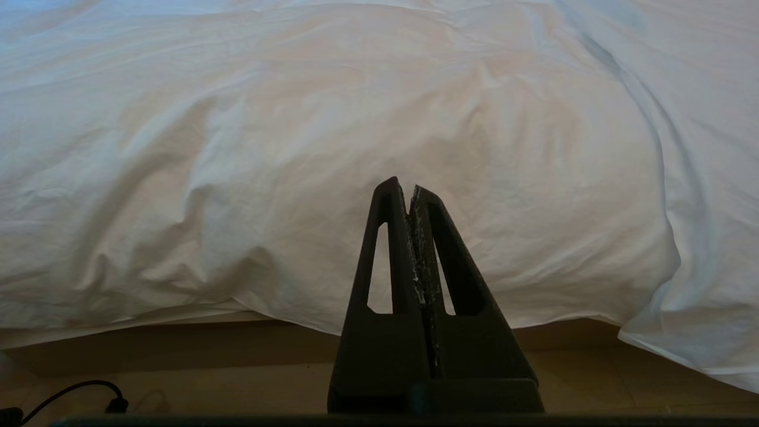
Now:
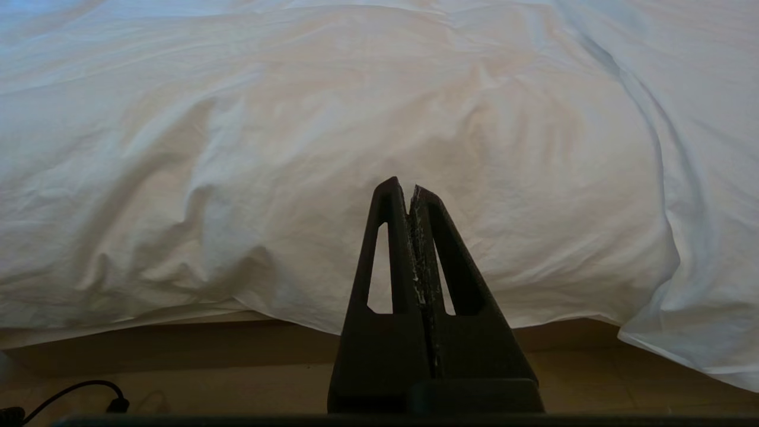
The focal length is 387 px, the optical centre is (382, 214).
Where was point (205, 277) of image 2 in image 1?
[204, 278]
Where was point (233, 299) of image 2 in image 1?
[233, 299]
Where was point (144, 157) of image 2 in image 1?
[143, 157]
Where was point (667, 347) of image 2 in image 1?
[668, 347]
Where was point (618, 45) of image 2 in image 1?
[619, 45]
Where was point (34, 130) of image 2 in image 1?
[32, 130]
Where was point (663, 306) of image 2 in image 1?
[663, 306]
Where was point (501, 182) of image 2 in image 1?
[502, 182]
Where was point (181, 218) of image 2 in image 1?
[180, 218]
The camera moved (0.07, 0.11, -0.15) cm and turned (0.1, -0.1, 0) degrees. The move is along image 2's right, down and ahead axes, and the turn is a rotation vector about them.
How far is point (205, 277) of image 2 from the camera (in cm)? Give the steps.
Match in image 1: (204, 278)
Lens distortion: small
Without the rotation = (204, 278) rotated by (-0.1, 0.1, 0) degrees = (205, 279)
Parallax in y = 279 - 277 = 2 px, too small to triangulate
Estimated depth ~ 41.0 cm
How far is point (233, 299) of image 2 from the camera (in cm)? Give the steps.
Match in image 1: (233, 299)
Lens distortion: small
Without the rotation = (233, 299) rotated by (-0.1, 0.1, 0) degrees = (234, 300)
Parallax in x = 234 - 233 = 1 px, too small to triangulate
Estimated depth ~ 47.4 cm
